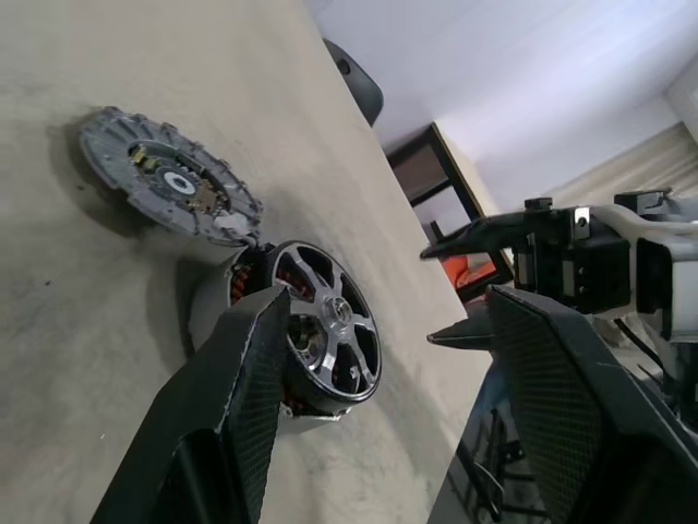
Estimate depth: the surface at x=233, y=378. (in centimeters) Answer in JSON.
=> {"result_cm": 6.6}
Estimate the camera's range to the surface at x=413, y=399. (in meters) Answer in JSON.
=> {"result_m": 0.338}
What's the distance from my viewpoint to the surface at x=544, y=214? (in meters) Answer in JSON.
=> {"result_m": 0.222}
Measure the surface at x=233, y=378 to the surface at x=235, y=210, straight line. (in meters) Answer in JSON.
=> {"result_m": 0.163}
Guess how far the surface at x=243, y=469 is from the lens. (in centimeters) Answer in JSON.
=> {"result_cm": 6.7}
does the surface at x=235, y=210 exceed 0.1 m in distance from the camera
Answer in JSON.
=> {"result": true}
